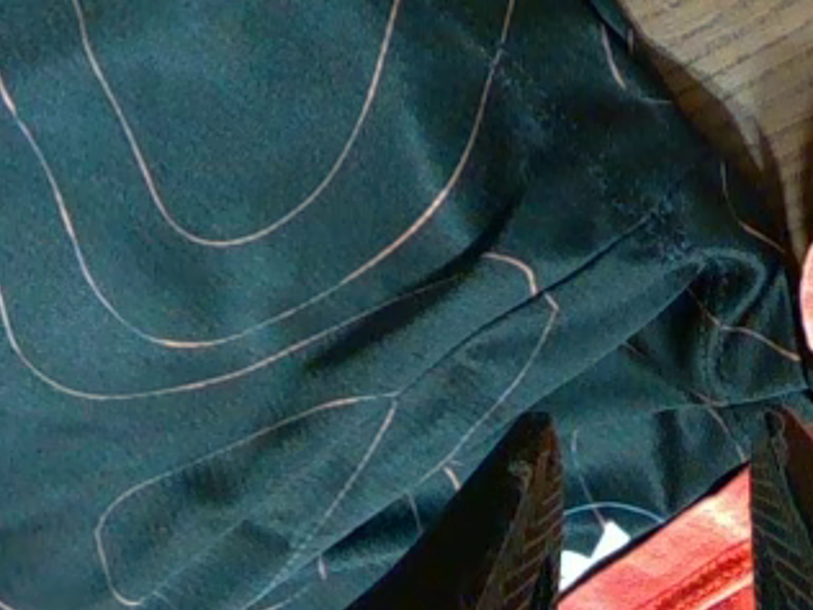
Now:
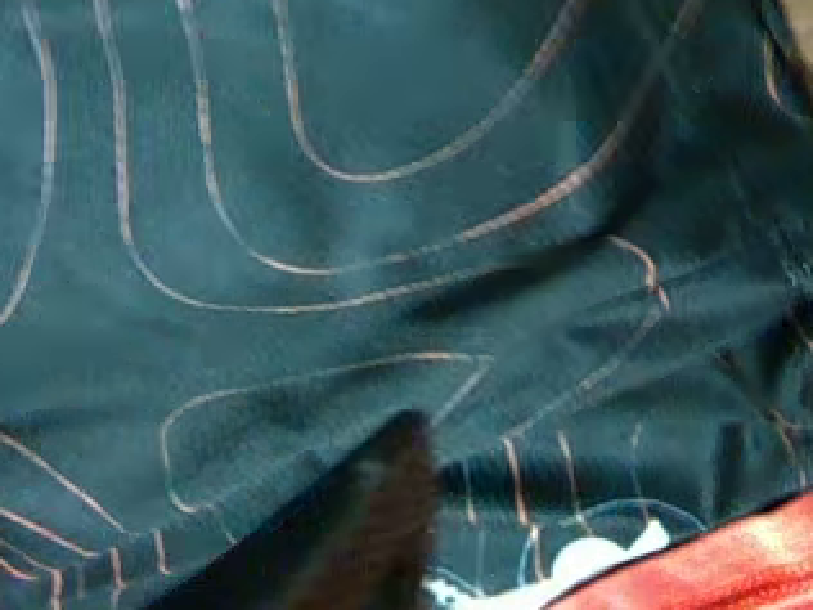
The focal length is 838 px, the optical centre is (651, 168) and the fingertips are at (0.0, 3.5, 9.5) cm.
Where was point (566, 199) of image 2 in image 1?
[435, 224]
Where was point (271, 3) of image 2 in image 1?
[101, 87]
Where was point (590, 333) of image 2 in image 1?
[491, 350]
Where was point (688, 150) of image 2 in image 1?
[543, 153]
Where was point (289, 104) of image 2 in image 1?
[146, 182]
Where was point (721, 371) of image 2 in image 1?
[638, 363]
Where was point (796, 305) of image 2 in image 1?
[692, 283]
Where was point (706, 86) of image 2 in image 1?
[549, 86]
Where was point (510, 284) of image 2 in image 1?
[399, 318]
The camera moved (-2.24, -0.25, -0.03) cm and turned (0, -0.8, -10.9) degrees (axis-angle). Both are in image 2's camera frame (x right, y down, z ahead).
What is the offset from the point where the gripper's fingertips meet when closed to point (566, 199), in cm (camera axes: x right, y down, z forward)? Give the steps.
Match in image 1: (435, 224)
Lens distortion: small
Without the rotation = (435, 224) rotated by (0, 0.8, 10.9) degrees = (441, 183)
Disparity in x = 441 − 566 = -125 px
Pixels from centre = 441 − 651 = -210 px
Depth = (focal length × move right − pixels from centre × move ahead) ÷ disparity = (838 × (-2.24) − (-210) × (-0.03)) ÷ (-125) = (-1877.12 − 6.3) ÷ (-125) = -1883.42 ÷ (-125) = 15.1 cm
Right of the camera = (x − centre x) × depth ÷ focal length = (566 − 651) × 15.1 ÷ 838 = -1.5 cm
Down from the camera = (y − centre y) × depth ÷ focal length = (199 − 168) × 15.1 ÷ 838 = 0.6 cm
From the fingertips = (right, down, depth) − fingertips = (-1.5, 0.6, 15.1) − (0.0, 3.5, 9.5) = (-1.5, -2.9, 5.6) cm
Between the fingers? no
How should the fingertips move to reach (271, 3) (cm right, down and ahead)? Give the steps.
Match in image 1: (101, 87)
Lens distortion: small
Without the rotation = (101, 87) rotated by (0, 0.8, 10.9) degrees = (142, -13)
Disparity in x = 142 − 271 = -129 px
Pixels from centre = 142 − 651 = -509 px
Depth = (focal length × move right − pixels from centre × move ahead) ÷ disparity = (838 × (-2.24) − (-509) × (-0.03)) ÷ (-129) = (-1877.12 − 15.27) ÷ (-129) = -1892.39 ÷ (-129) = 14.7 cm
Right of the camera = (x − centre x) × depth ÷ focal length = (271 − 651) × 14.7 ÷ 838 = -6.7 cm
Down from the camera = (y − centre y) × depth ÷ focal length = (3 − 168) × 14.7 ÷ 838 = -2.9 cm
From the fingertips = (right, down, depth) − fingertips = (-6.7, -2.9, 14.7) − (0.0, 3.5, 9.5) = (-6.7, -6.4, 5.2) cm
Between the fingers? no
